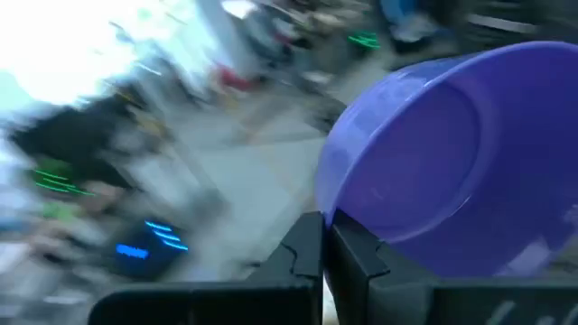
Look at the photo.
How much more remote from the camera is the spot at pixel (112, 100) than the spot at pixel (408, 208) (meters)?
2.31
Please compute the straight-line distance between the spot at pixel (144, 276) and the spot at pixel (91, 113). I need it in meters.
1.42
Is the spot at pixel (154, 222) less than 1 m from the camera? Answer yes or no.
no
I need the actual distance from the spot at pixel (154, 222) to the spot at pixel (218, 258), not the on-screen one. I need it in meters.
0.63
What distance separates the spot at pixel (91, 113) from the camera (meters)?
2.41
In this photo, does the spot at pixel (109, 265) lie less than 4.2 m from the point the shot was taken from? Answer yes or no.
yes
